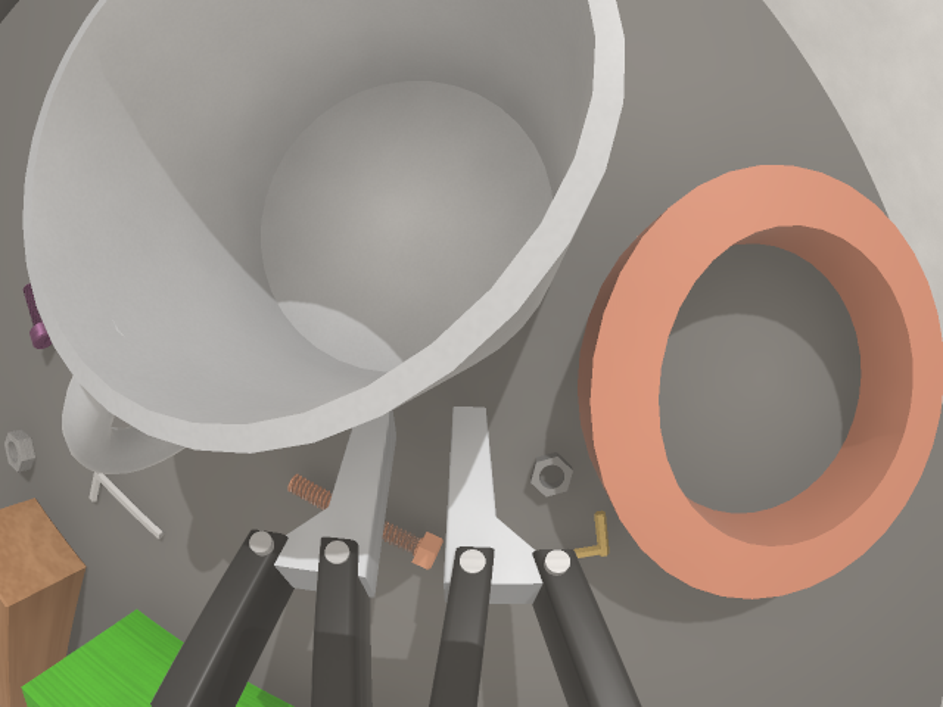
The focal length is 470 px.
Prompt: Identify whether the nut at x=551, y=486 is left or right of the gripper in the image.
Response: Right, judging by the image.

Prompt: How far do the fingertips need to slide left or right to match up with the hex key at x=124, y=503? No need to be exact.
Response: 11 cm left, roughly.

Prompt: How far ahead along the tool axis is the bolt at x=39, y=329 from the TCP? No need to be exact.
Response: 3 cm forward.

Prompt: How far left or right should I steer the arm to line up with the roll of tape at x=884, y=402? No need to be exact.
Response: 13 cm right to line up with the roll of tape.

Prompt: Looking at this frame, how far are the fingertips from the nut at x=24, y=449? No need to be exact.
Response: That's about 19 cm.

